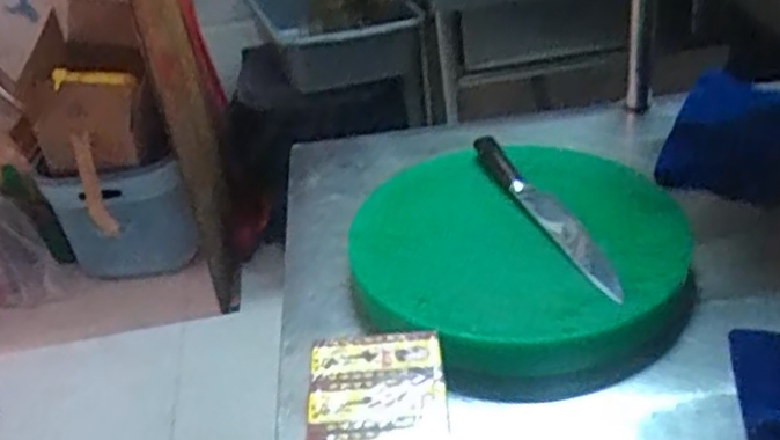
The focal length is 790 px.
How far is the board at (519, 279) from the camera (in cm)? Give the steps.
Edge pixels: (348, 268), (692, 270)
Physical size ≈ 38.3 cm
Apparent size = √((692 − 348)² + (270 − 268)²) = 344 px
Depth = focal length × physical size ÷ apparent size = 790 × 38.3 ÷ 344 = 88.0 cm
